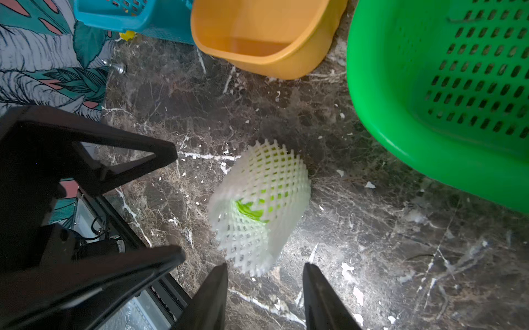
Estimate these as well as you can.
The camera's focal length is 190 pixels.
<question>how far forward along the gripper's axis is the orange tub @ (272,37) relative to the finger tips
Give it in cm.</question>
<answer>Around 21.1 centimeters.</answer>
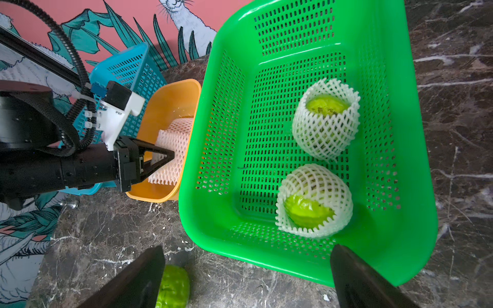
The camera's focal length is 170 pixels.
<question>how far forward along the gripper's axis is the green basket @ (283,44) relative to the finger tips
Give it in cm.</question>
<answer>Around 33.0 centimeters.</answer>
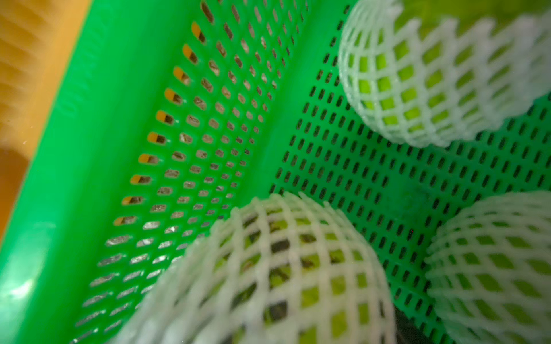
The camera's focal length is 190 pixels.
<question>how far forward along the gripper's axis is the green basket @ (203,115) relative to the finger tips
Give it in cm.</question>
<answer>Around 1.9 centimeters.</answer>
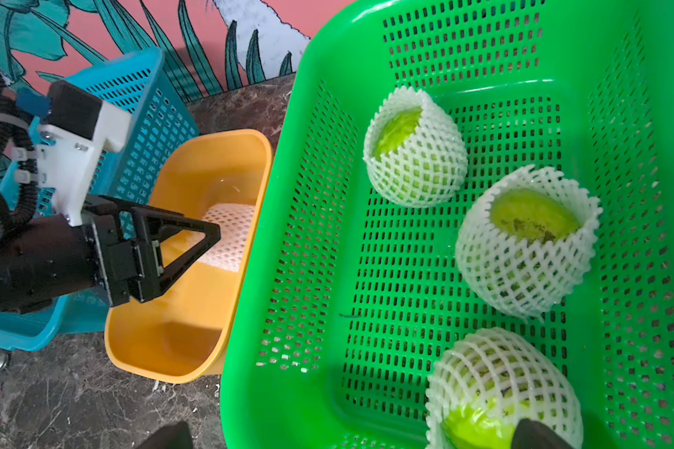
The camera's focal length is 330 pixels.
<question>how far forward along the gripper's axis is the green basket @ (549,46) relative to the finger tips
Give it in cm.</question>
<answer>Around 26.5 centimeters.</answer>
